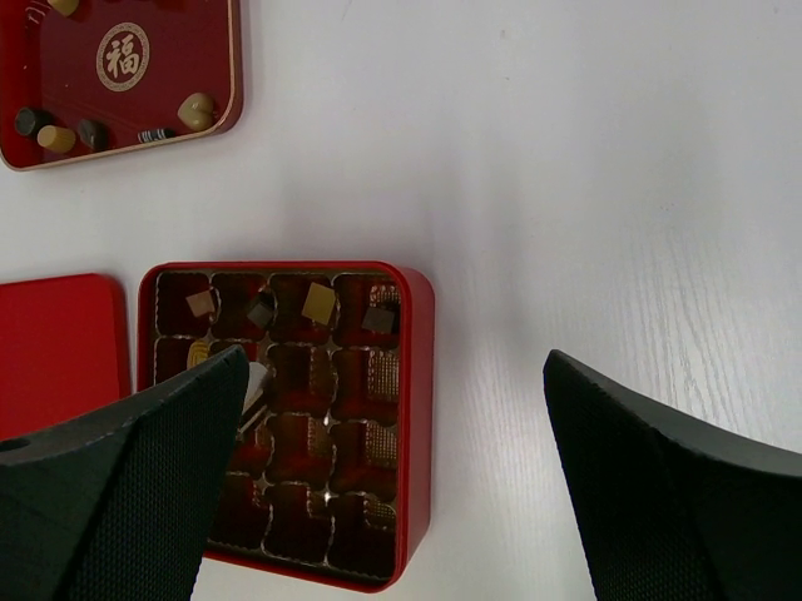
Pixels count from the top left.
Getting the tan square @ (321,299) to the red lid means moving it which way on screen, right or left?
left
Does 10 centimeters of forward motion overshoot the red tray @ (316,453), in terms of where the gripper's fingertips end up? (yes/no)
yes
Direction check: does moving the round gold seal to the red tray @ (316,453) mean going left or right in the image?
right
